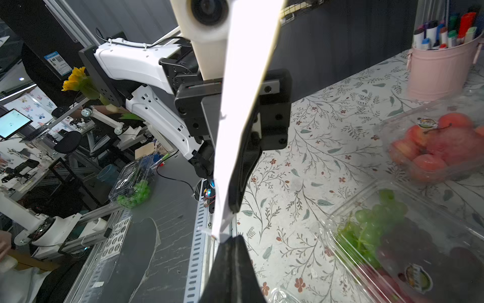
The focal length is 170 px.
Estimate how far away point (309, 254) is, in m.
0.311
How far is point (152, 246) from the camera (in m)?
0.495
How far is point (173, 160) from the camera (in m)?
0.779
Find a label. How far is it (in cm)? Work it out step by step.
Position in the image: (419, 280)
Endpoints: (409, 285), (426, 272)
Size in the image = √((426 - 409)² + (285 - 272)²) = 21 px
Real size ≈ 2.2 cm
Distance from the camera = focal length × real size / size in the image = 170 × 2.2 / 21 = 17.8 cm
